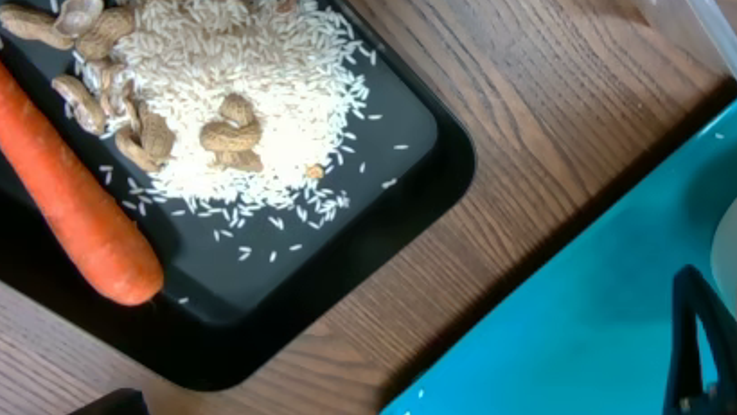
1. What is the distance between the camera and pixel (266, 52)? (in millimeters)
252 mm.
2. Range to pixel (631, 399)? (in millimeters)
374 mm from the camera.
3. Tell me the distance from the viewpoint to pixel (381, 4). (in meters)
0.255 m from the camera.
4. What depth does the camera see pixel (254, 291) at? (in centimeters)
Looks like 32.1 cm.
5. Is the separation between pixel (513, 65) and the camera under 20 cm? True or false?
false
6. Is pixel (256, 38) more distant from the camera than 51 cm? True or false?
false
